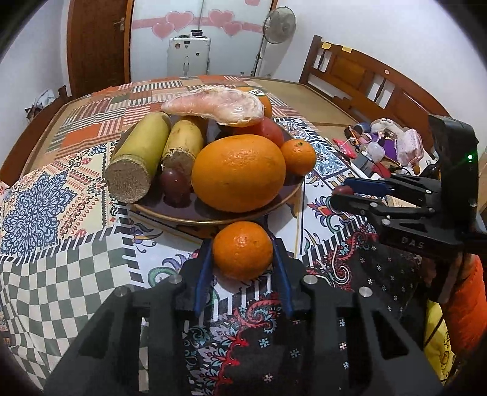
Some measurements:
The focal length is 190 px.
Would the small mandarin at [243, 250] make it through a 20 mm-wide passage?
nope
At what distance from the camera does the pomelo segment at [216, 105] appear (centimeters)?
14.3 cm
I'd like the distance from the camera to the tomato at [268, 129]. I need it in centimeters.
15.3 cm
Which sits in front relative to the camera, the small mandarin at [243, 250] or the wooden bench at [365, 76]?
the small mandarin
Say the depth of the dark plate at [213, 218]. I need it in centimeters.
12.1 cm
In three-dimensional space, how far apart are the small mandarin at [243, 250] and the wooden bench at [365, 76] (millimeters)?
1451 mm
